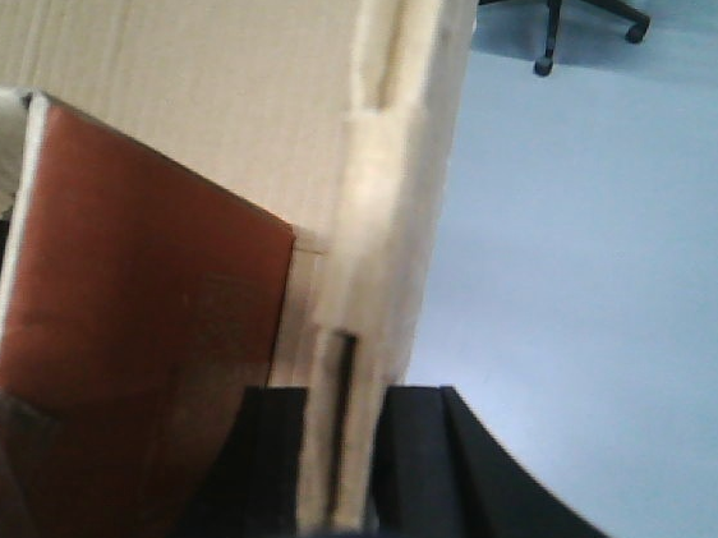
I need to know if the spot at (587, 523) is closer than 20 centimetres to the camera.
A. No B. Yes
B. Yes
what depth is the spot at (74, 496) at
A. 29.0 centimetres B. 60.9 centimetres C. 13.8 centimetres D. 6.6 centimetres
C. 13.8 centimetres
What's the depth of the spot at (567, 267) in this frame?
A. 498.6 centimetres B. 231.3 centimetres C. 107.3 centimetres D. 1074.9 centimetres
C. 107.3 centimetres
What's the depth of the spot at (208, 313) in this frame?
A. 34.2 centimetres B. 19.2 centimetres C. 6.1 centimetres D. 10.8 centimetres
B. 19.2 centimetres
